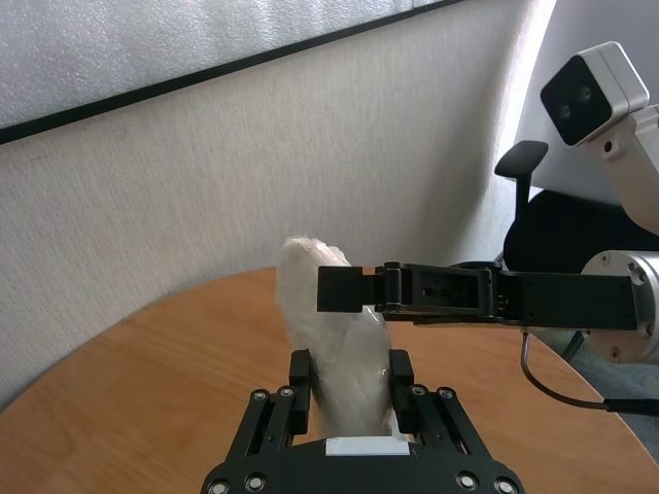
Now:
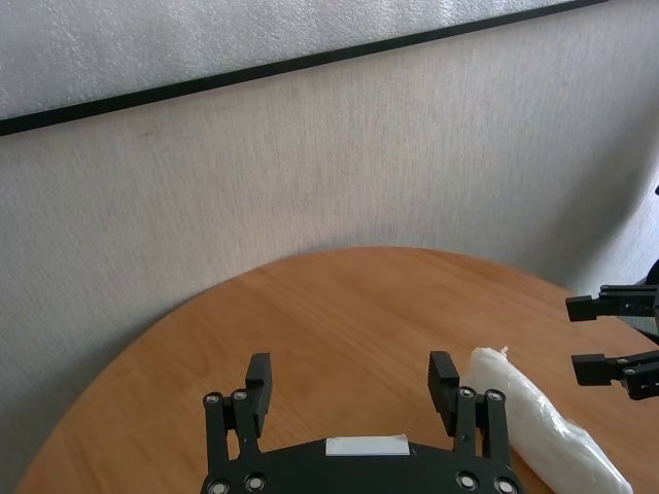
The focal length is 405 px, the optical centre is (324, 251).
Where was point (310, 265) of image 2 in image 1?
[181, 304]
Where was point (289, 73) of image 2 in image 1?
[111, 112]
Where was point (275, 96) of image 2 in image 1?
[100, 137]
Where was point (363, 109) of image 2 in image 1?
[205, 138]
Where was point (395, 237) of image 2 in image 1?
[270, 256]
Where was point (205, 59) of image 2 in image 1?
out of view
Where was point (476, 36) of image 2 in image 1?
[305, 55]
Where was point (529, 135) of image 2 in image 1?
[378, 139]
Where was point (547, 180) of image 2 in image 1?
[404, 177]
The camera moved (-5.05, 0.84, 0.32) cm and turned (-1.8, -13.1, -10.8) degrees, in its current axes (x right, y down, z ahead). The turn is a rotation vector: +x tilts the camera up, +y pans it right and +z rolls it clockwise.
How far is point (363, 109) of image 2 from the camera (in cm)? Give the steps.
Match in image 1: (205, 138)
Lens distortion: small
With the camera's turn undone = (205, 138) rotated by (1.8, 13.1, 10.8) degrees = (323, 117)
Parallax in x = 323 - 363 = -40 px
Pixels from centre = 323 - 324 = -1 px
Depth = (focal length × move right - pixels from centre × move ahead) / parallax = (405 × (-5.05) - (-1) × 0.32) / (-40) = (-2045.25 - (-0.32)) / (-40) = -2044.93 / (-40) = 51.1 cm
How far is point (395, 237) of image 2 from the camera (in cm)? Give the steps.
Match in image 1: (270, 256)
Lens distortion: small
With the camera's turn undone = (270, 256) rotated by (1.8, 13.1, 10.8) degrees = (364, 242)
Parallax in x = 364 - 395 = -31 px
Pixels from centre = 364 - 324 = 40 px
Depth = (focal length × move right - pixels from centre × move ahead) / parallax = (405 × (-5.05) - 40 × 0.32) / (-31) = (-2045.25 - 12.8) / (-31) = -2058.05 / (-31) = 66.4 cm
